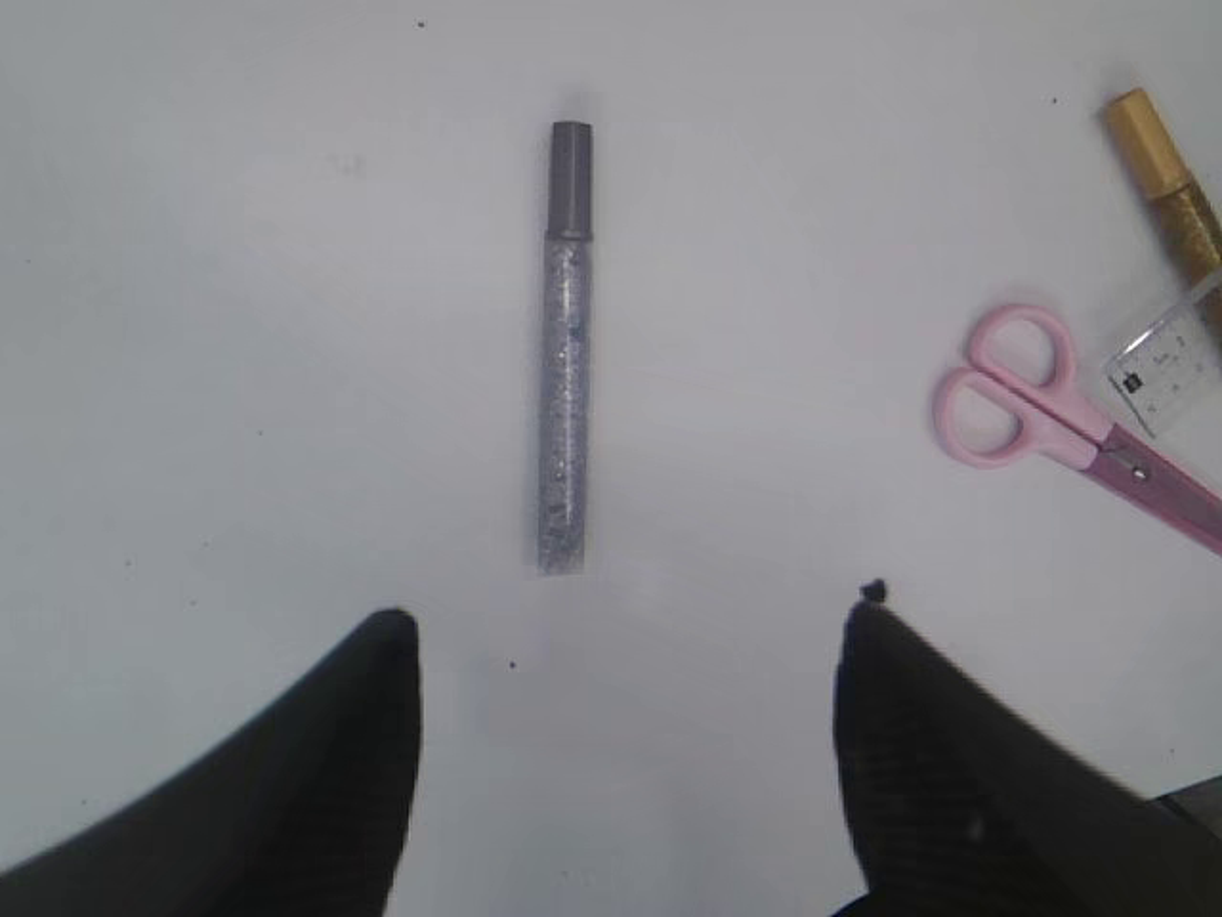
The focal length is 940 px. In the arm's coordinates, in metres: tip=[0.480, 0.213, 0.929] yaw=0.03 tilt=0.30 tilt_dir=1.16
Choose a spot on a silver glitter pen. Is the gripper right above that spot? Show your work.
Silver glitter pen: pixel (566, 247)
Where the gripper would land: (554, 499)
Gap right in the picture ≈ 0.003 m
Gap up in the picture ≈ 0.071 m
Picture right, in the arm's axes = (cos(yaw), sin(yaw)) = (cos(0.03), sin(0.03)) = (1.000, 0.030)
Picture up, in the arm's axes = (-sin(yaw), cos(yaw)) = (-0.030, 1.000)
Move = gap right × picture right + gap up × picture up = 0.003 × (1.000, 0.030) + 0.071 × (-0.030, 1.000) = (0.001, 0.071) m
Goal = tip + move = (0.480, 0.213) + (0.001, 0.071) = (0.481, 0.284) m
Length of the move = √(0.001² + 0.071²) = 0.071 m
Lined up (within 0.02 m)? 0.071 ≥ 0.02, so no
